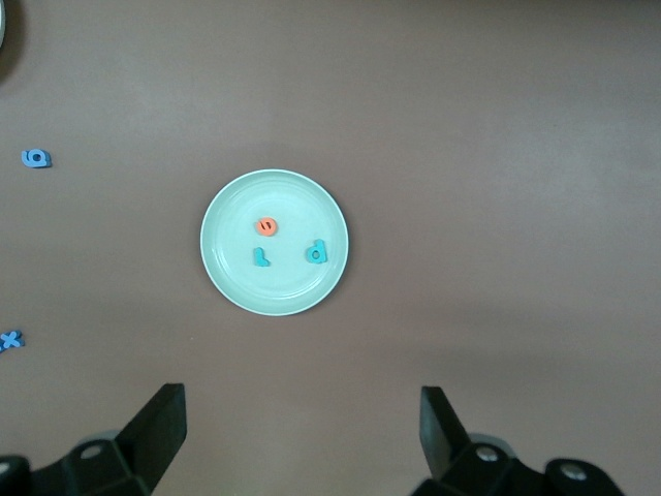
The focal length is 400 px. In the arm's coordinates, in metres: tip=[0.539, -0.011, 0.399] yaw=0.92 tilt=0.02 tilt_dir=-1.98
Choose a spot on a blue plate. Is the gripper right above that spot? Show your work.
Blue plate: at (281, 273)
Where the gripper would land: (328, 258)
Error right in the picture ≈ -0.067 m
Error up in the picture ≈ -0.021 m
Picture right, in the arm's axes = (cos(yaw), sin(yaw)) = (cos(0.92), sin(0.92)) = (0.606, 0.796)
Picture up, in the arm's axes = (-sin(yaw), cos(yaw)) = (-0.796, 0.606)
Move = error right * picture right + error up * picture up = -0.067 * (0.606, 0.796) + (-0.021) * (-0.796, 0.606) = (-0.024, -0.066) m
New position = tip + move = (0.539, -0.011) + (-0.024, -0.066) = (0.515, -0.077) m
Distance to move = sqrt((-0.024)^2 + (-0.066)^2) = 0.070 m
Lined up (within 0.02 m)? 0.070 >= 0.02, so no
